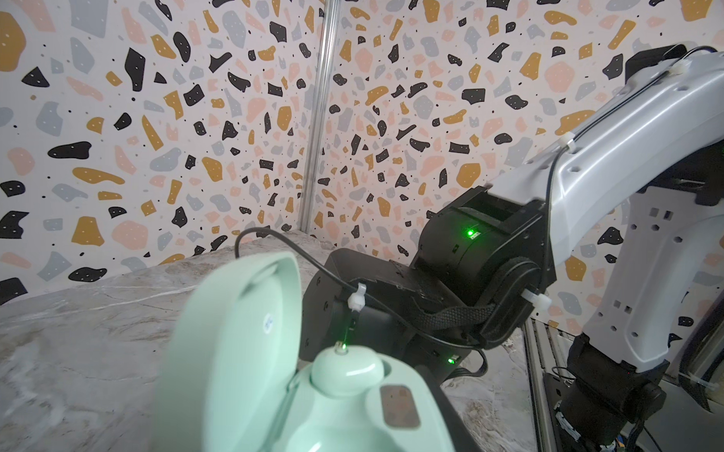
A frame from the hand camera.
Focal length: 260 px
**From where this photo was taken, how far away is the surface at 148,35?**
44.5 centimeters

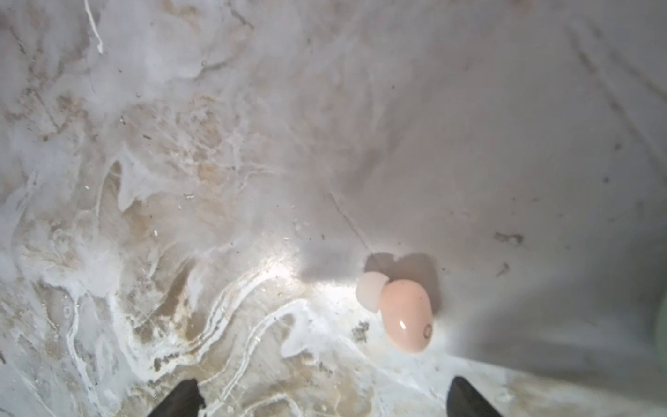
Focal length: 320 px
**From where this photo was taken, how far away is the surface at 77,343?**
18.3 centimeters

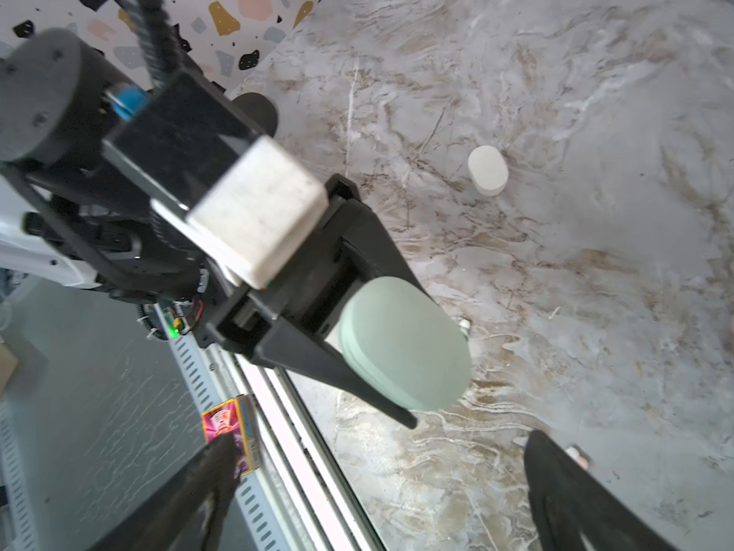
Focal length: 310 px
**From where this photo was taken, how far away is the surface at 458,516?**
33.2 centimeters

